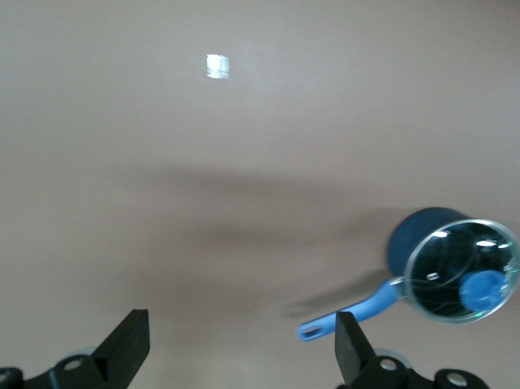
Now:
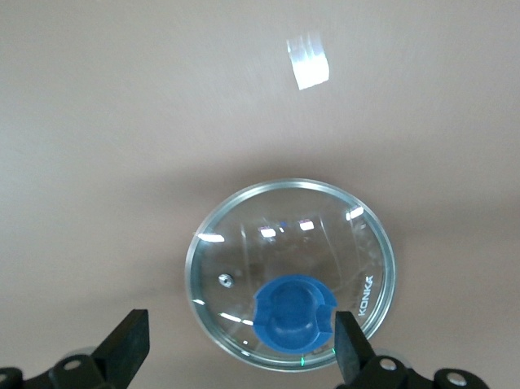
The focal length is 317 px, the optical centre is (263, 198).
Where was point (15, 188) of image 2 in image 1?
[46, 74]
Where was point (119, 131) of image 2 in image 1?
[113, 66]
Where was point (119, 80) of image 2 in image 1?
[122, 41]
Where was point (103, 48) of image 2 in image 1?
[120, 23]
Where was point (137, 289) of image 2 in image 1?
[94, 152]
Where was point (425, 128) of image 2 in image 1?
[263, 121]
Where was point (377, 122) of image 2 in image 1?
[242, 109]
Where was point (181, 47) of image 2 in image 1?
[158, 38]
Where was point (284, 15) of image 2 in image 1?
[212, 42]
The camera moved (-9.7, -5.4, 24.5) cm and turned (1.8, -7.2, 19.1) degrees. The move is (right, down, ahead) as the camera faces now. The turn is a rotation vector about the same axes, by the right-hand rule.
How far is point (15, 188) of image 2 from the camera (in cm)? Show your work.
Match in image 1: (46, 74)
Lens distortion: small
With the camera's turn undone = (46, 74) rotated by (-1.8, 7.2, -19.1) degrees = (77, 159)
Parallax in x = 77 − 15 = 62 px
Pixels from centre = 77 − 263 = -186 px
Depth = (focal length × move right − pixels from centre × move ahead) / parallax = (317 × (-9.7) − (-186) × 24.5) / 62 = (-3074.9 − (-4557)) / 62 = 1482.1 / 62 = 23.9 cm
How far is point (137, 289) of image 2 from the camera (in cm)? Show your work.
Match in image 1: (94, 152)
Lens distortion: small
With the camera's turn undone = (94, 152) rotated by (-1.8, 7.2, -19.1) degrees = (138, 212)
Parallax in y = 212 − 289 = -77 px
Pixels from centre = 212 − 198 = 14 px
Depth = (focal length × move down − pixels from centre × move ahead) / parallax = (317 × (-5.4) − 14 × 24.5) / (-77) = (-1711.8 − 343) / (-77) = -2054.8 / (-77) = 26.7 cm
